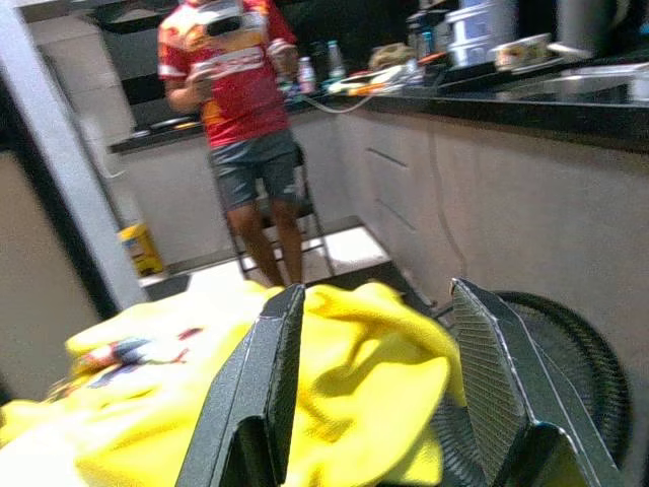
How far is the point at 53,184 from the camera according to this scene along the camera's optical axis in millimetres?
958

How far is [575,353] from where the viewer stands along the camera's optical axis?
0.544m

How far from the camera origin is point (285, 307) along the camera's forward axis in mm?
94

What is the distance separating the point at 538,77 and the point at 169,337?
1.178 m

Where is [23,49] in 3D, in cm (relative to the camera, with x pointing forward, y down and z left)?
(98.3, -45.8, 72.6)

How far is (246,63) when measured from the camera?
144.7 cm

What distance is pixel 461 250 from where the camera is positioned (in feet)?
3.471

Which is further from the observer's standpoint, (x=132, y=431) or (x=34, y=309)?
(x=34, y=309)

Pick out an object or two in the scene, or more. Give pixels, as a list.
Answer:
- yellow garment (335, 386)
- kitchen worktop (526, 96)

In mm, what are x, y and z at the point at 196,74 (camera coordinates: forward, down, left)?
(1384, -561, 447)

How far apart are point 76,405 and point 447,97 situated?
3.119 ft

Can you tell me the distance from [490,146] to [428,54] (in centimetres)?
93.7

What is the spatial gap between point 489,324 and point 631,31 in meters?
1.284

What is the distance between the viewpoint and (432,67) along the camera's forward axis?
116.2 cm

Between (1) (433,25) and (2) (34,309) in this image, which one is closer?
(2) (34,309)

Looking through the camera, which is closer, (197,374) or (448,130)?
(197,374)

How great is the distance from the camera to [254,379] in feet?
0.243

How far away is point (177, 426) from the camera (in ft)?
0.578
